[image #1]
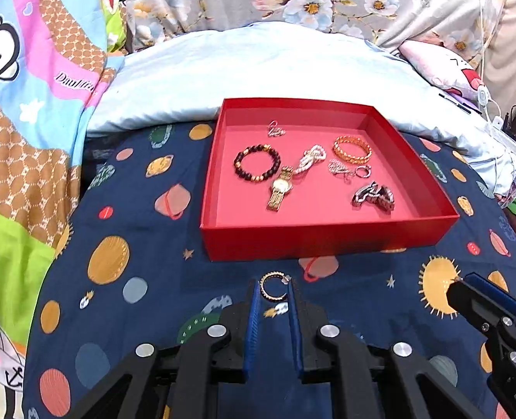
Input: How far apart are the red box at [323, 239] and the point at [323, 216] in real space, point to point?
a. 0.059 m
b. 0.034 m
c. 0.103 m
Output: a. 0.059 m
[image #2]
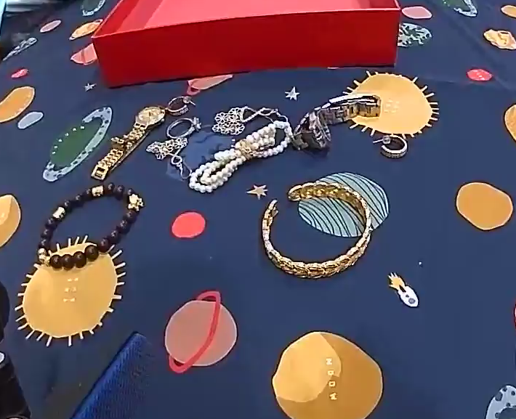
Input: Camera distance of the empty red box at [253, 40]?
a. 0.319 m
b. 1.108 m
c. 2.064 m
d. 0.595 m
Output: a. 0.319 m
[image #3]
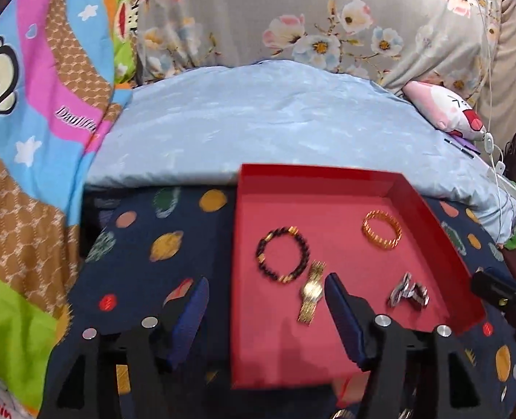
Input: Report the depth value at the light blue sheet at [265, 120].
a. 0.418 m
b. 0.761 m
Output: a. 0.418 m
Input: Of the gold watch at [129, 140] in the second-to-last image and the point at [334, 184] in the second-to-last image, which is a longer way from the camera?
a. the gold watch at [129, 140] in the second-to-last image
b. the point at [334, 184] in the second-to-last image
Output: a. the gold watch at [129, 140] in the second-to-last image
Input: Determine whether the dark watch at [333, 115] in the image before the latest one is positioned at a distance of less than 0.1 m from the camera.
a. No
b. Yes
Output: a. No
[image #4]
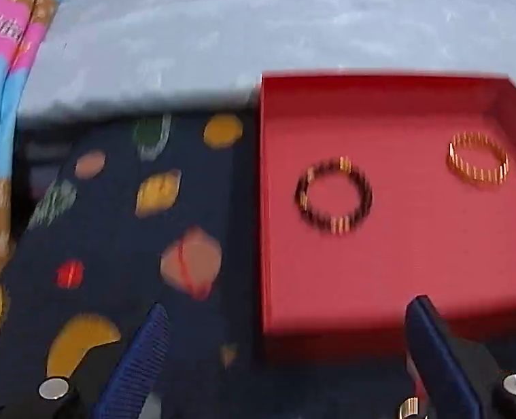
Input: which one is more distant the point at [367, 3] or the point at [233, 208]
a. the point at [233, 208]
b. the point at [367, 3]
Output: b. the point at [367, 3]
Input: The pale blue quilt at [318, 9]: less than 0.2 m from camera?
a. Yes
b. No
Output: b. No
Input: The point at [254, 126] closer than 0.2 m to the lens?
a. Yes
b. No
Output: b. No
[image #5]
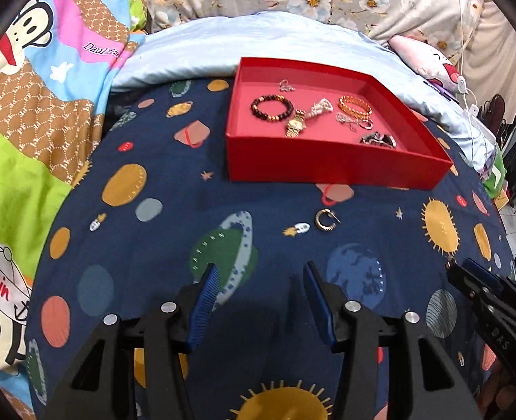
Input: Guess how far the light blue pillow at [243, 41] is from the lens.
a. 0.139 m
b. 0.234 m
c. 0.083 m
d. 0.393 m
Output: d. 0.393 m
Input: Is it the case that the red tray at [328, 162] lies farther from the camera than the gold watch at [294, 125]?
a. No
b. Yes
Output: a. No
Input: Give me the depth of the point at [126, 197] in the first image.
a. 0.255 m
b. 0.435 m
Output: a. 0.255 m
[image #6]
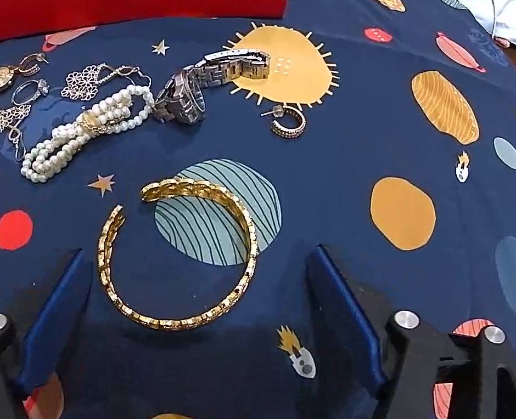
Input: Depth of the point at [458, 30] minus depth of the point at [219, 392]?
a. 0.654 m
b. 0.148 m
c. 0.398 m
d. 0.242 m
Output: b. 0.148 m
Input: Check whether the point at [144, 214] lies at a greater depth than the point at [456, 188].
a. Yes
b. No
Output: b. No
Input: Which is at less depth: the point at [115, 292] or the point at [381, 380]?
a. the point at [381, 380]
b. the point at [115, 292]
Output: a. the point at [381, 380]
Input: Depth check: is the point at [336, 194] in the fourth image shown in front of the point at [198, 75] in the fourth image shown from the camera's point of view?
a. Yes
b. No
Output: a. Yes
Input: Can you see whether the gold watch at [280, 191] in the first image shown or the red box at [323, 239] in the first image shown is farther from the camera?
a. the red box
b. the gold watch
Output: b. the gold watch
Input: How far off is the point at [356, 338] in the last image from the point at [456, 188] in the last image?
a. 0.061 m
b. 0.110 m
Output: b. 0.110 m
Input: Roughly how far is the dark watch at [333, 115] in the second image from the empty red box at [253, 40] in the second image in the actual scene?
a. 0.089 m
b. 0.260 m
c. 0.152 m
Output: a. 0.089 m
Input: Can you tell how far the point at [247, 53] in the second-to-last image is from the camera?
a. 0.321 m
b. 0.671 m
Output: a. 0.321 m
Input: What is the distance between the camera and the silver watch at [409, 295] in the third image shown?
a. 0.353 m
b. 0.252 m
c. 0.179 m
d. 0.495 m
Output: c. 0.179 m
